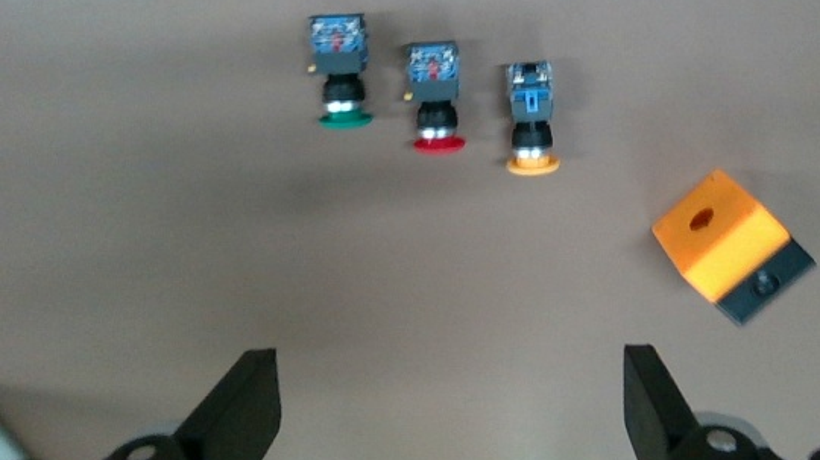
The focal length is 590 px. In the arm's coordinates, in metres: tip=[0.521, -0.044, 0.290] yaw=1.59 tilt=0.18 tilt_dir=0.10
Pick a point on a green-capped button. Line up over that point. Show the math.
Green-capped button: at (343, 81)
Going straight down, the gripper lands at: (464, 110)
Error right in the picture ~ -0.081 m
Error up in the picture ~ 0.028 m
Picture right, in the arm's axes = (cos(yaw), sin(yaw)) = (cos(1.59), sin(1.59)) = (-0.019, 1.000)
Picture up, in the arm's axes = (-sin(yaw), cos(yaw)) = (-1.000, -0.019)
Move = error right * picture right + error up * picture up = -0.081 * (-0.019, 1.000) + 0.028 * (-1.000, -0.019) = (-0.026, -0.082) m
New position = tip + move = (0.521, -0.044) + (-0.026, -0.082) = (0.495, -0.126) m
Length of the move = sqrt((-0.026)**2 + (-0.082)**2) = 0.086 m
Lined up before the move (within 0.02 m)? 0.086 >= 0.02, so no
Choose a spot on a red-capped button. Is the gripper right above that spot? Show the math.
Red-capped button: at (435, 108)
Going straight down, the gripper lands at: (464, 110)
Error right in the picture ~ -0.020 m
Error up in the picture ~ 0.007 m
Picture right, in the arm's axes = (cos(yaw), sin(yaw)) = (cos(1.59), sin(1.59)) = (-0.019, 1.000)
Picture up, in the arm's axes = (-sin(yaw), cos(yaw)) = (-1.000, -0.019)
Move = error right * picture right + error up * picture up = -0.020 * (-0.019, 1.000) + 0.007 * (-1.000, -0.019) = (-0.007, -0.020) m
New position = tip + move = (0.521, -0.044) + (-0.007, -0.020) = (0.514, -0.064) m
Length of the move = sqrt((-0.007)**2 + (-0.020)**2) = 0.021 m
Lined up (within 0.02 m)? 0.021 >= 0.02, so no
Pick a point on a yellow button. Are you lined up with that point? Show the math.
Yellow button: at (532, 129)
Going straight down, the gripper lands at: (464, 110)
Error right in the picture ~ 0.048 m
Error up in the picture ~ -0.008 m
Picture right, in the arm's axes = (cos(yaw), sin(yaw)) = (cos(1.59), sin(1.59)) = (-0.019, 1.000)
Picture up, in the arm's axes = (-sin(yaw), cos(yaw)) = (-1.000, -0.019)
Move = error right * picture right + error up * picture up = 0.048 * (-0.019, 1.000) + (-0.008) * (-1.000, -0.019) = (0.007, 0.048) m
New position = tip + move = (0.521, -0.044) + (0.007, 0.048) = (0.528, 0.004) m
Length of the move = sqrt(0.007**2 + 0.048**2) = 0.049 m
Lined up (within 0.02 m)? 0.049 >= 0.02, so no
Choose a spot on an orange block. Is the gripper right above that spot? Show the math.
Orange block: at (729, 245)
Going straight down, the gripper lands at: (464, 110)
Error right in the picture ~ 0.178 m
Error up in the picture ~ -0.078 m
Picture right, in the arm's axes = (cos(yaw), sin(yaw)) = (cos(1.59), sin(1.59)) = (-0.019, 1.000)
Picture up, in the arm's axes = (-sin(yaw), cos(yaw)) = (-1.000, -0.019)
Move = error right * picture right + error up * picture up = 0.178 * (-0.019, 1.000) + (-0.078) * (-1.000, -0.019) = (0.075, 0.179) m
New position = tip + move = (0.521, -0.044) + (0.075, 0.179) = (0.596, 0.135) m
Length of the move = sqrt(0.075**2 + 0.179**2) = 0.194 m
Lined up (within 0.02 m)? 0.194 >= 0.02, so no
